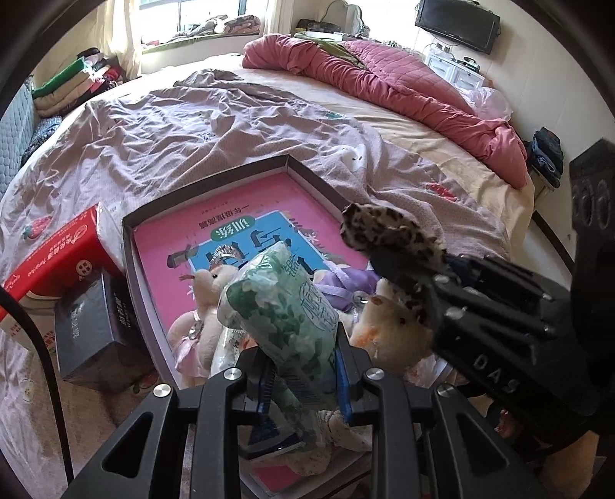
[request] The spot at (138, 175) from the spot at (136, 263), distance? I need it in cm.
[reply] 20.4 centimeters
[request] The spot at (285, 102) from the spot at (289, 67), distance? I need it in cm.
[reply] 44.9 centimeters
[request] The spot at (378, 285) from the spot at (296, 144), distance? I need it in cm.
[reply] 30.9 centimeters
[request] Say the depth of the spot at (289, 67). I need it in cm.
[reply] 69.8 centimeters
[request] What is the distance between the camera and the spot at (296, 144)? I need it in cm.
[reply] 35.7 centimeters
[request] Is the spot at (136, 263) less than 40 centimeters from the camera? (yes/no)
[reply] yes
